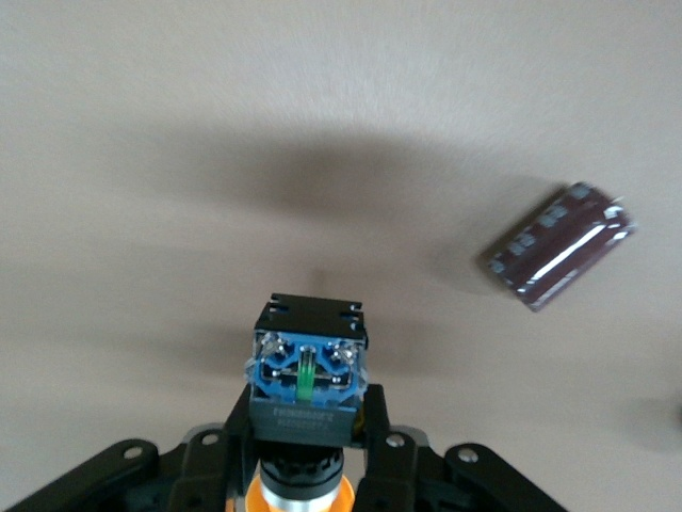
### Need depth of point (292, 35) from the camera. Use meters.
0.165m.

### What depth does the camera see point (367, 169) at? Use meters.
0.180m.

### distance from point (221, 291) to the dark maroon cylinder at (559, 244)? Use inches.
5.9in.

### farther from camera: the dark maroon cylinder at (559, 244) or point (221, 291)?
Point (221, 291).

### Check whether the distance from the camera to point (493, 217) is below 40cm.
Yes.

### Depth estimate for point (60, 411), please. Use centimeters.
21.9cm.

